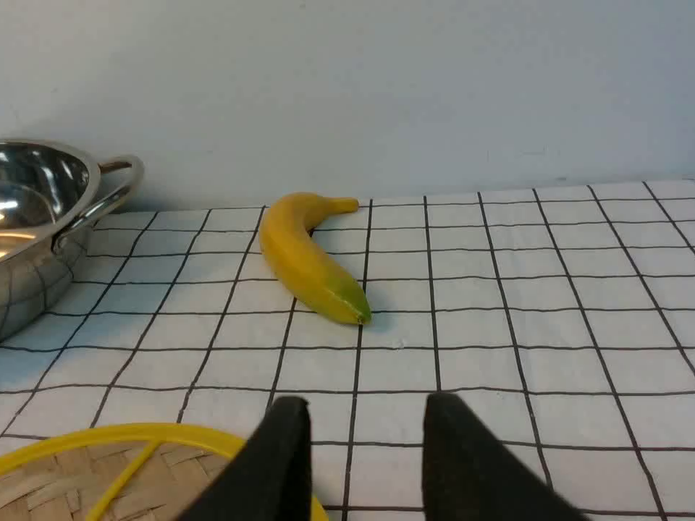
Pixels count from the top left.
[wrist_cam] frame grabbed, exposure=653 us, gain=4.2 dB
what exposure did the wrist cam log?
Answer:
The logged exposure was 653 us.
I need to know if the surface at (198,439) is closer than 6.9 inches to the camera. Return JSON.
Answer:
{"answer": false}
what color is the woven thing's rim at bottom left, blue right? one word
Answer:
Yellow
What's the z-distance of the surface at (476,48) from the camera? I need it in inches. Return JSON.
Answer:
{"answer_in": 19.5}
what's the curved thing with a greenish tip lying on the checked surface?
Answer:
a banana
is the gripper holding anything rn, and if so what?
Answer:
nothing, it's empty
